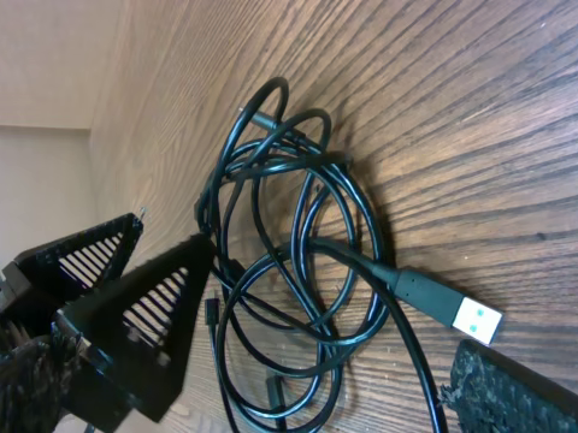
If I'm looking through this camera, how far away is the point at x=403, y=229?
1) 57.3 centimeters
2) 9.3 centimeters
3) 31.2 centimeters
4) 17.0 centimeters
4) 17.0 centimeters
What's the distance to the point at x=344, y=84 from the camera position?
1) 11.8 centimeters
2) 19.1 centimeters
2) 19.1 centimeters
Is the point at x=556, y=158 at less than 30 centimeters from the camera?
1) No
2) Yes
2) Yes
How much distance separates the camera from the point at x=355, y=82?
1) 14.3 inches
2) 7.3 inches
2) 7.3 inches
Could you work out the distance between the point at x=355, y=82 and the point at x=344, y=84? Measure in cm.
0.7 centimeters.
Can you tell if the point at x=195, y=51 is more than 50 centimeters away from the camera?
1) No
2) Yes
1) No
